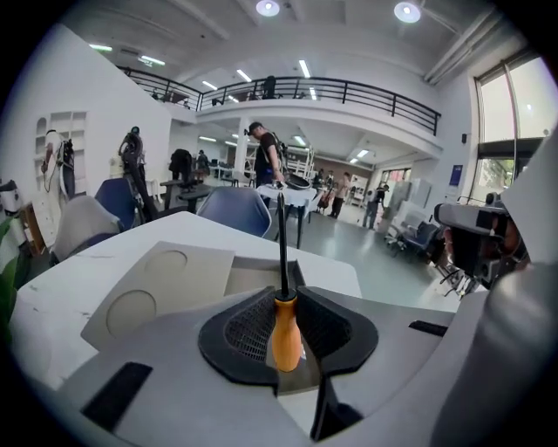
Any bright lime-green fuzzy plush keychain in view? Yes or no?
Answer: no
Is the spot at pixel (274, 269) further away from the camera than the spot at pixel (371, 209)? Yes or no?
Answer: no
Let me know how far beyond the container at (254, 278) the spot at pixel (190, 169) sits along the viewing direction.
Answer: 2.03 m
